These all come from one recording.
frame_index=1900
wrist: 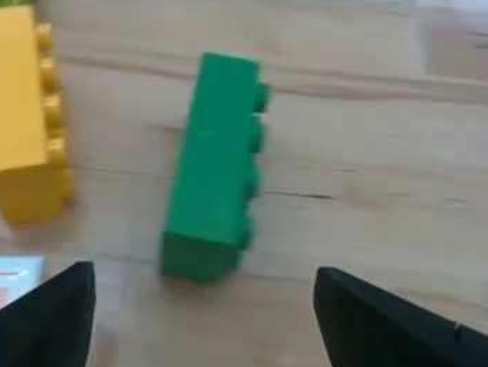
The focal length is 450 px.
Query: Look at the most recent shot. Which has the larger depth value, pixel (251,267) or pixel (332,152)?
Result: Pixel (332,152) is the more distant one.
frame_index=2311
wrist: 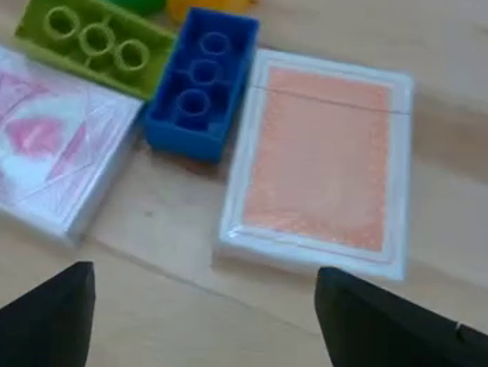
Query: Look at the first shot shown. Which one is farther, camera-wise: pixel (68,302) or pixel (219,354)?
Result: Pixel (219,354) is further away.
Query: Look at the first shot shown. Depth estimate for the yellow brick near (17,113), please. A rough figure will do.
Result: 123 millimetres.
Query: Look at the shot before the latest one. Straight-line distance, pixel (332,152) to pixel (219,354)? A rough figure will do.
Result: Approximately 85 millimetres.
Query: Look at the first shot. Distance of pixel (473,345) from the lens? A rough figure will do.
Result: 74 millimetres from the camera.
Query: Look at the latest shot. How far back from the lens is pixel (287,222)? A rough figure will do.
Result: Depth: 174 millimetres.
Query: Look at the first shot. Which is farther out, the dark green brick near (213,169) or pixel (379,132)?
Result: I think pixel (379,132).
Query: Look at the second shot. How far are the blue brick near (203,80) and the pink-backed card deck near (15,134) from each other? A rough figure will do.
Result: It comes to 83 millimetres.
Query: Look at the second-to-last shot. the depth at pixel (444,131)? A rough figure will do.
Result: The depth is 191 millimetres.
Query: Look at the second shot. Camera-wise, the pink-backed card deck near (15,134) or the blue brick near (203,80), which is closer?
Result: That's the pink-backed card deck.
